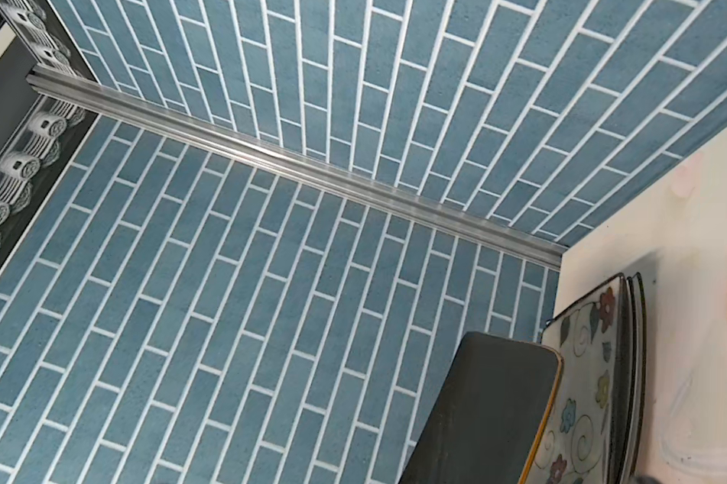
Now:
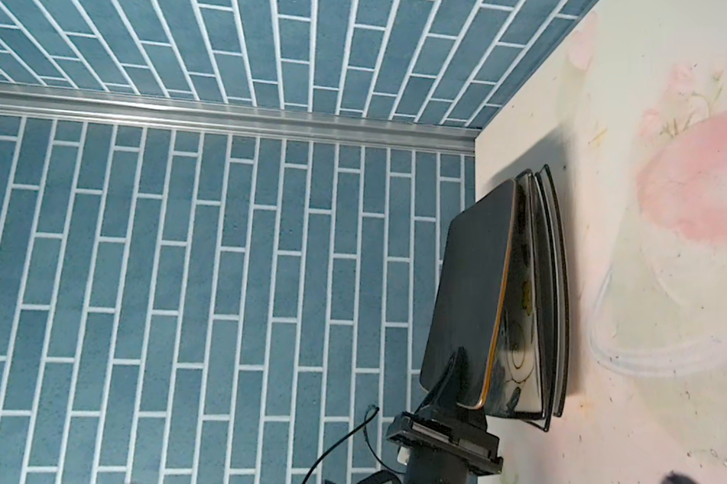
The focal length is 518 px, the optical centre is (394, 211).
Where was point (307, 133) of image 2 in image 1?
[411, 213]
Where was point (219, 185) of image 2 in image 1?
[325, 238]
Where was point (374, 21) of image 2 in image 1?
[501, 125]
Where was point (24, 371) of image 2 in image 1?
[126, 352]
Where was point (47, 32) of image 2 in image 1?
[236, 80]
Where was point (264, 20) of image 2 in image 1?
[409, 105]
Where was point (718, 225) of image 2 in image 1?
out of view
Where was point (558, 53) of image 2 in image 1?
[659, 184]
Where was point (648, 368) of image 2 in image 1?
[722, 468]
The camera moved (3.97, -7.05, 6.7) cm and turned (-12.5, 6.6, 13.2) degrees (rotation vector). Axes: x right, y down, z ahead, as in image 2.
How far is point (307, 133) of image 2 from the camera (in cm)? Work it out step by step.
In image 1: (411, 213)
Lens distortion: small
With the camera's turn undone = (411, 213) rotated by (12.5, -6.6, -13.2) degrees = (338, 102)
Shift in x = 338 − 307 = 31 px
Pixels from centre = 338 − 394 = -56 px
Depth = (focal length × move right − pixels from centre × move ahead) ÷ shift = (518 × 3.97 − (-56) × 6.7) ÷ 31 = (2056.46 − (-375.2)) ÷ 31 = 2431.66 ÷ 31 = 78.4 cm
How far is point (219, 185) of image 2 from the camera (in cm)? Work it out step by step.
In image 1: (325, 238)
Lens distortion: small
With the camera's turn undone = (325, 238) rotated by (12.5, -6.6, -13.2) degrees = (257, 147)
Shift in x = 257 − 219 = 38 px
Pixels from centre = 257 − 394 = -137 px
Depth = (focal length × move right − pixels from centre × move ahead) ÷ shift = (518 × 3.97 − (-137) × 6.7) ÷ 38 = (2056.46 − (-917.9)) ÷ 38 = 2974.36 ÷ 38 = 78.3 cm
